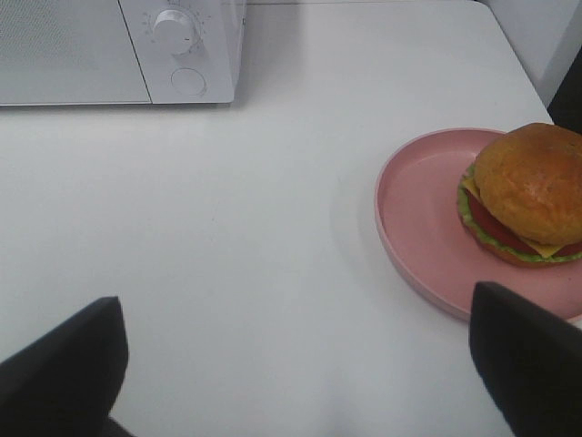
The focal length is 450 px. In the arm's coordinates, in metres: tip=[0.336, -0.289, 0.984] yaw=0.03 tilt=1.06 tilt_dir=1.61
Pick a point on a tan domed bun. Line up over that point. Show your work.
Tan domed bun: at (527, 191)
Where the gripper would land: below the image
Gap right in the image ≈ 0.175 m
Gap up in the image ≈ 0.165 m
Image right, in the arm's axes = (cos(yaw), sin(yaw)) = (cos(0.03), sin(0.03)) = (1.000, 0.030)
Image up, in the arm's axes = (-sin(yaw), cos(yaw)) = (-0.030, 1.000)
Move = gap right · image right + gap up · image up = 0.175 · (1.000, 0.030) + 0.165 · (-0.030, 1.000) = (0.170, 0.170) m
Goal = tip + move = (0.336, -0.289) + (0.170, 0.170) = (0.506, -0.119) m
Distance to move = √(0.170² + 0.170²) = 0.240 m
Lined up already (within 0.02 m)? 0.240 ≥ 0.02, so no
